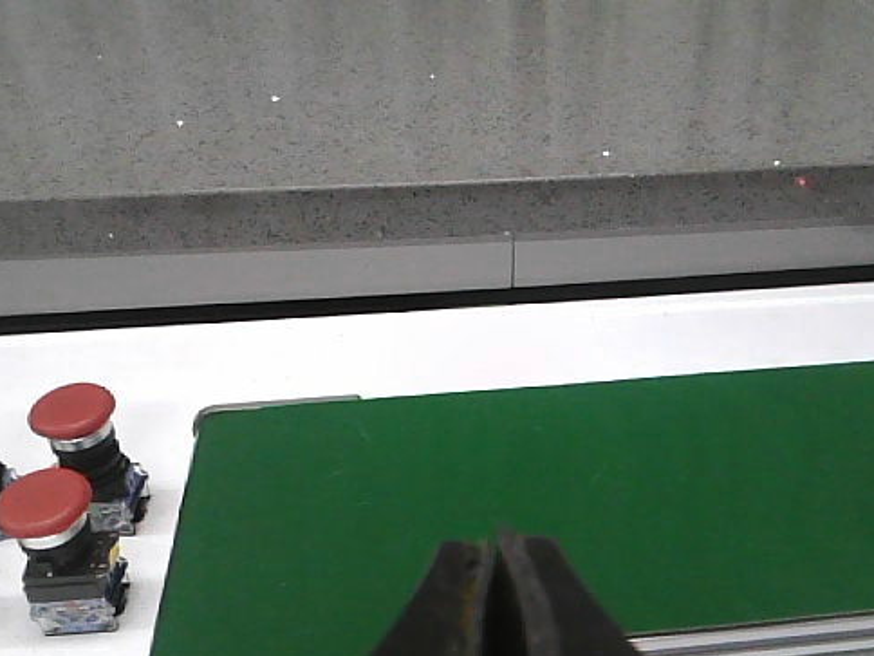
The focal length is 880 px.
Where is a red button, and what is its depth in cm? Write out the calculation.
Position in the image: (73, 411)
Edge pixels: (31, 411), (112, 411)
Span in the image = 112 - 31 = 81 px
Actual span ≈ 3.7 cm
Distance from the camera = focal length * actual span / span in the image = 880 * 3.7 / 81 = 40.2 cm
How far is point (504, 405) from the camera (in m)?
0.43
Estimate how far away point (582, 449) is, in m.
0.40
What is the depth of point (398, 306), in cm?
62.2
